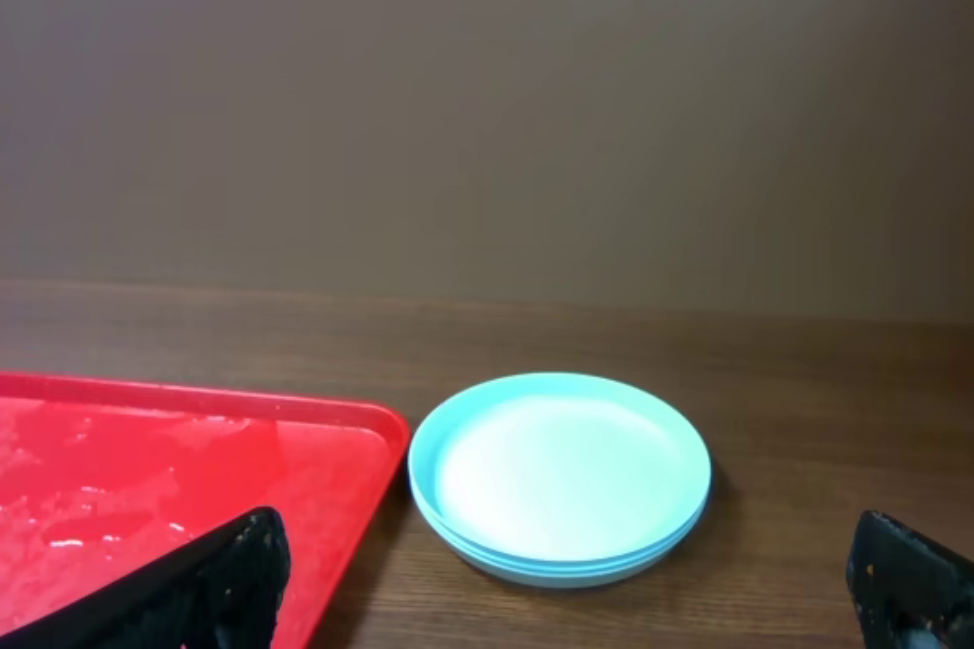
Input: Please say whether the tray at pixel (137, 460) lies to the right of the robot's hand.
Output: Nope.
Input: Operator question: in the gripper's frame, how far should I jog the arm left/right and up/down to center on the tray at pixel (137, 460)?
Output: Left: 28.0 cm / down: 16.6 cm.
